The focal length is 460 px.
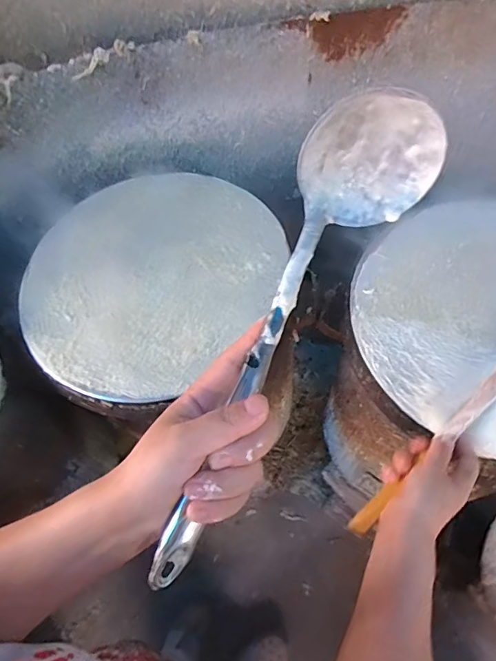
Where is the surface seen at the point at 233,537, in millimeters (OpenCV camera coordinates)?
(-40, 593, 1326)

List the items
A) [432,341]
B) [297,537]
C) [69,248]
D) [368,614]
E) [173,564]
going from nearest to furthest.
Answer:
[173,564] < [368,614] < [432,341] < [69,248] < [297,537]

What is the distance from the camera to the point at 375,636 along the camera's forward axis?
1.220 ft

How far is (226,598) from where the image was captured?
1.253m

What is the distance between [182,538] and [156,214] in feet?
1.683

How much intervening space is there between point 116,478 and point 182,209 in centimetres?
47.9

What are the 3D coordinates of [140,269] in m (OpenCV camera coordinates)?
(-0.148, -0.084, 0.636)

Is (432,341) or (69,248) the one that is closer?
(432,341)

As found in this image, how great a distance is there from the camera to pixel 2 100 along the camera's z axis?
66.1cm

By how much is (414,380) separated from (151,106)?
589 millimetres

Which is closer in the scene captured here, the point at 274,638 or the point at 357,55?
the point at 357,55

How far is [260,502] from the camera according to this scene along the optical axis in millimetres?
1348

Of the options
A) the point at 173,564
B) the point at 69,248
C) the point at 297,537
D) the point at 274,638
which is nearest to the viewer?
the point at 173,564

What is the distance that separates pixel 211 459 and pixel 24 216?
28.65 inches

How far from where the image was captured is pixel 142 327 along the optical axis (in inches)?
23.67

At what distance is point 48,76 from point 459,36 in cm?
63.1

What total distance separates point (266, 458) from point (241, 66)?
1064 mm

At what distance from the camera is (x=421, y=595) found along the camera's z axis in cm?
39.1

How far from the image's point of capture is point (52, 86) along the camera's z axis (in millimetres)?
669

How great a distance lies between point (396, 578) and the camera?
0.397 m

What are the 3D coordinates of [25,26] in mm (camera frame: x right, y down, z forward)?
(-391, -535, 814)

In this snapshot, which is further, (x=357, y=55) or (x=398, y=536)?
(x=357, y=55)

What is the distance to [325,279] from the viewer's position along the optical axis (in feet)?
2.457
